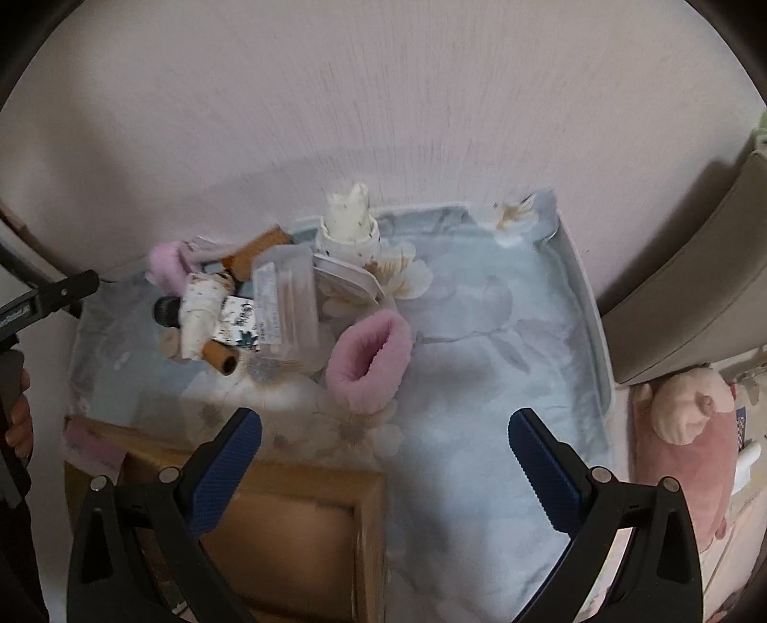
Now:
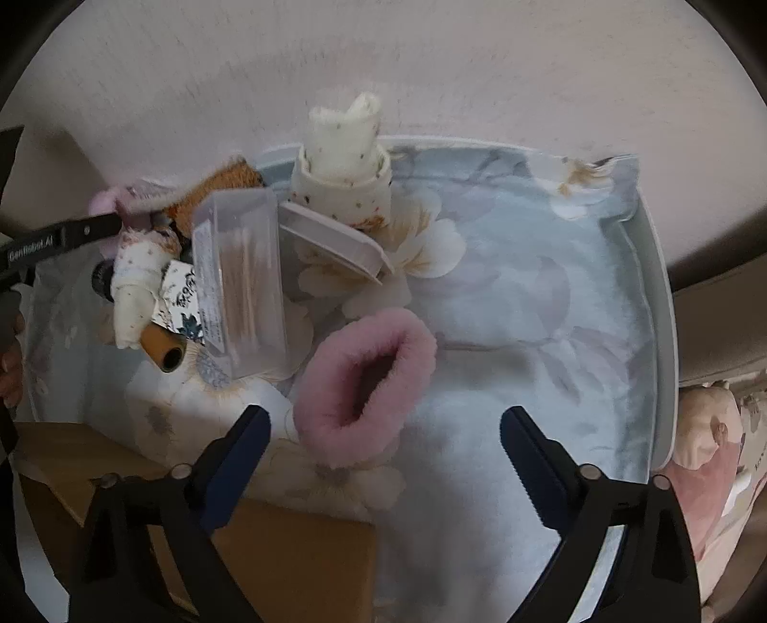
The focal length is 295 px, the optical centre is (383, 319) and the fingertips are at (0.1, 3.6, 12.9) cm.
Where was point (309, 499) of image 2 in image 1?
[334, 455]
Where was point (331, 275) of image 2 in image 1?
[344, 302]
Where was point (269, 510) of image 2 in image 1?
[302, 470]
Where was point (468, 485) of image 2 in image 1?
[451, 436]
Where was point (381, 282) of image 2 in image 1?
[378, 303]
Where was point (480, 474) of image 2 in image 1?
[458, 426]
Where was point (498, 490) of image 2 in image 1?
[474, 439]
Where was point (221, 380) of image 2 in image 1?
[268, 377]
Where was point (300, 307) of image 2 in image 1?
[325, 324]
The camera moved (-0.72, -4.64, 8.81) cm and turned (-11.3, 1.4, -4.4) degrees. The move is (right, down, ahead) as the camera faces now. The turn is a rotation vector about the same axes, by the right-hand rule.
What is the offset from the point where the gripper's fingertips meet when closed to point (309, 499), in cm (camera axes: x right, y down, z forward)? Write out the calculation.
In image 1: (334, 455)
Lens distortion: too large to triangulate
Estimated depth: about 14.8 cm
Right of the camera: about -4.4 cm
Down from the camera: about 10.7 cm
From the fingertips = (right, down, depth) - fingertips = (-4.4, 10.7, 14.8) - (0.1, 3.6, 12.9) = (-4.5, 7.1, 1.9) cm
Would the fingertips close on that exact spot? no
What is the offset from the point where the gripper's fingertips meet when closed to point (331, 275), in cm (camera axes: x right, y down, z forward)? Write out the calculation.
In image 1: (344, 302)
Lens distortion: small
With the camera's turn undone = (344, 302) rotated by (11.3, -1.4, 4.4) degrees = (339, 239)
Parallax in y = 239 - 275 = -36 px
Pixels from centre = 239 - 319 = -80 px
Depth = (focal length * move down - pixels from centre * move ahead) / parallax = (295 * (-4.64) - (-80) * 8.81) / (-36) = (-1368.8 - (-704.8)) / (-36) = -664 / (-36) = 18.4 cm
Right of the camera = (x - centre x) * depth / focal length = (331 - 383) * 18.4 / 295 = -3.2 cm
Down from the camera = (y - centre y) * depth / focal length = (275 - 319) * 18.4 / 295 = -2.7 cm
From the fingertips = (right, down, depth) - fingertips = (-3.2, -2.7, 18.4) - (0.1, 3.6, 12.9) = (-3.3, -6.3, 5.5) cm
Would the fingertips close on that exact spot? no
